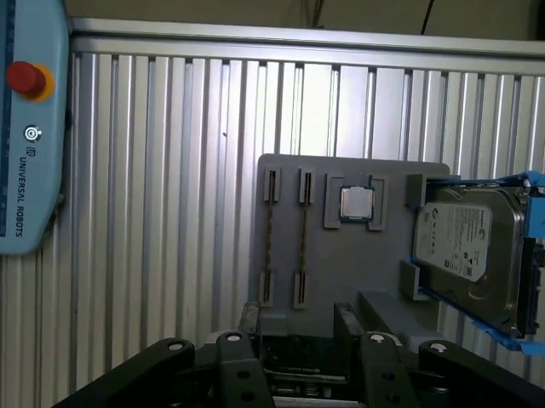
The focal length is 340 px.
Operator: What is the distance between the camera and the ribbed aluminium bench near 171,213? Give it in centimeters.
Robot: 36.7 centimeters
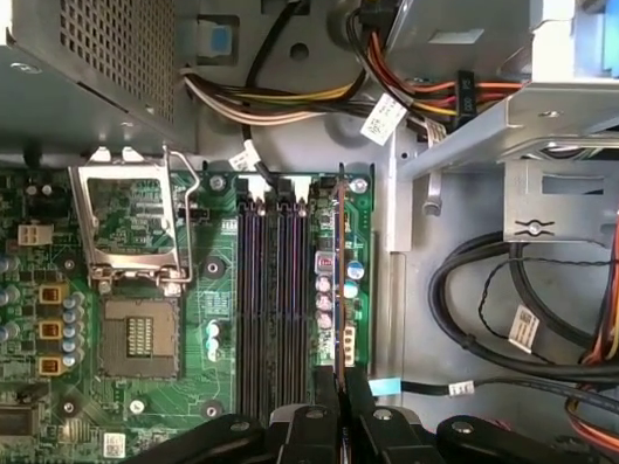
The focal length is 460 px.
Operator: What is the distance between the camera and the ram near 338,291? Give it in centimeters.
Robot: 22.6 centimeters
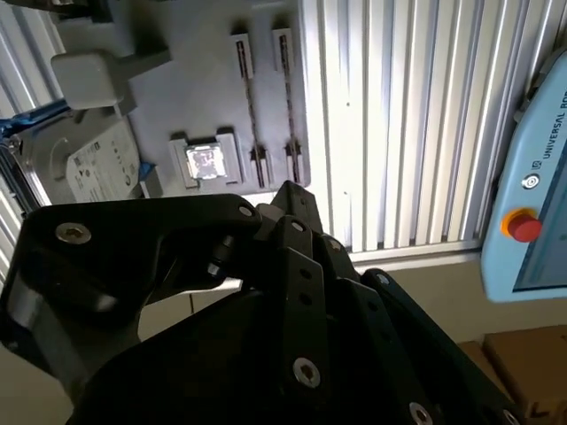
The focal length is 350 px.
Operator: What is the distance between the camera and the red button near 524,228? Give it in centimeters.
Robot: 35.9 centimeters
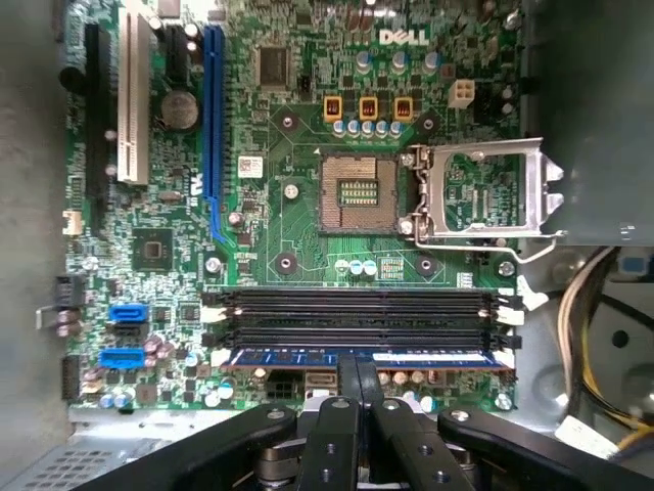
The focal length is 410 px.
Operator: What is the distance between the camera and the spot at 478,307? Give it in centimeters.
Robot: 21.1 centimeters
